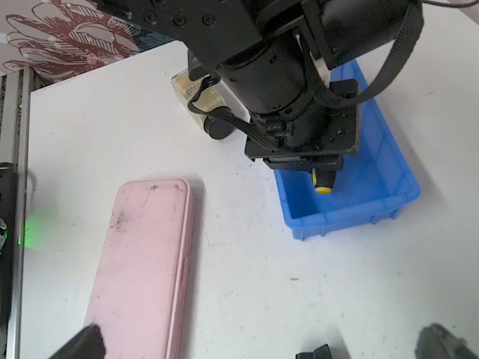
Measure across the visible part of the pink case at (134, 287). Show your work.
Physical size ≈ 9.3 cm
Edge pixels: (94, 283), (184, 293)
Size in pixels = √((184 - 94)² + (293 - 283)²) = 91 px
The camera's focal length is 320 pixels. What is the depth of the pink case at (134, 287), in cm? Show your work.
Distance from the camera = focal length · physical size / size in pixels = 320 · 9.3 / 91 = 32.7 cm
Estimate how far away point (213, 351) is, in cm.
30.7
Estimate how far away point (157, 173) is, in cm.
42.3
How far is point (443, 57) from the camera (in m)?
0.475
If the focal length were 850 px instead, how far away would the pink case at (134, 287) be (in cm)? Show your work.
Distance from the camera = focal length · physical size / size in pixels = 850 · 9.3 / 91 = 86.9 cm
